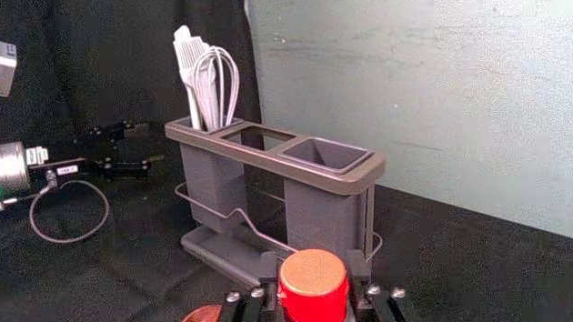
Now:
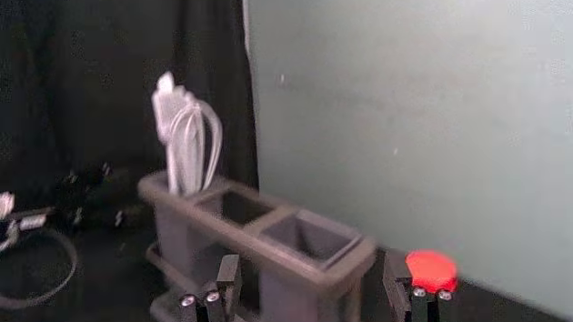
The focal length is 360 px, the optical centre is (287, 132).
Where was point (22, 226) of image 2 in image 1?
[59, 173]
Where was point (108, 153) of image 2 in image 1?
[118, 121]
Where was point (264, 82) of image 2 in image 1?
[265, 46]
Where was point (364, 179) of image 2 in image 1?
[366, 134]
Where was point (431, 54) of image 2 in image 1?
[428, 7]
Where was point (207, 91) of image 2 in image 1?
hidden
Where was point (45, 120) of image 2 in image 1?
[57, 89]
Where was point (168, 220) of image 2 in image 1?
[195, 157]
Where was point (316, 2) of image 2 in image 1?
out of view
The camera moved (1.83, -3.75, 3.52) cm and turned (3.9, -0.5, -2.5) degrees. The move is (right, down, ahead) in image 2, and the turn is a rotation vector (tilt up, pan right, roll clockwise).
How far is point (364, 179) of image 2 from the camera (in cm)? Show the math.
Match in image 1: (366, 134)
Lens distortion: small
Corrected for the turn = (366, 134) rotated by (-3.9, 0.5, 2.5) degrees = (369, 162)
Disparity in y = 162 − 179 = -17 px
Pixels from centre = 162 − 132 = 30 px
Depth = (focal length × move down − pixels from centre × move ahead) / disparity = (360 × (-3.75) − 30 × 3.52) / (-17) = (-1350 − 105.6) / (-17) = -1455.6 / (-17) = 85.6 cm
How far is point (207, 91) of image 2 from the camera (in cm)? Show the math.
Match in image 1: hidden, so can't triangulate
Depth by eye ≈ 96.8 cm
